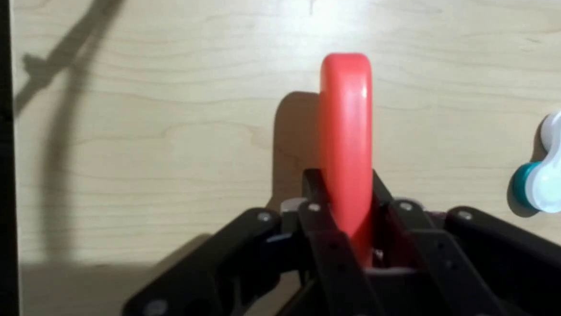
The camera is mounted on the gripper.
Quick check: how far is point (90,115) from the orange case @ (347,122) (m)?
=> Somewhere around 0.125 metres.
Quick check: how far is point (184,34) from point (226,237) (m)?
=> Somewhere around 0.118 metres.
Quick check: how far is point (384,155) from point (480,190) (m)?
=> Somewhere around 0.067 metres.
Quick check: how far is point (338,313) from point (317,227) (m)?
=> Somewhere around 0.043 metres.
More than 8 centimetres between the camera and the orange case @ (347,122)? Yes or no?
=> Yes
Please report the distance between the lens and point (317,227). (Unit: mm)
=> Depth: 114 millimetres.
